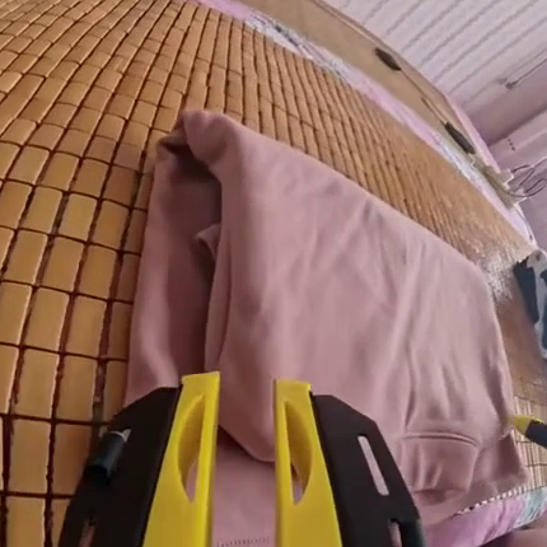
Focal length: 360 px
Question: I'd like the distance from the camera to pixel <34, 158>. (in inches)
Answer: Maybe 11.2 inches.

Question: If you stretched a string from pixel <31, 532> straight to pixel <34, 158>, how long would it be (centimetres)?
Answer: Around 30.6 centimetres, point to point.

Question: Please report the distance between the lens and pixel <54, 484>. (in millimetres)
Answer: Somewhere near 168 millimetres.

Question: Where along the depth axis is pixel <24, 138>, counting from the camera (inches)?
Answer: It's 11.4 inches away.

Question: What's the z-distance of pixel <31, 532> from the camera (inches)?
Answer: 5.7 inches from the camera.

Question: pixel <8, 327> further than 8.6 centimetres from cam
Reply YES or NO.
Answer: YES.

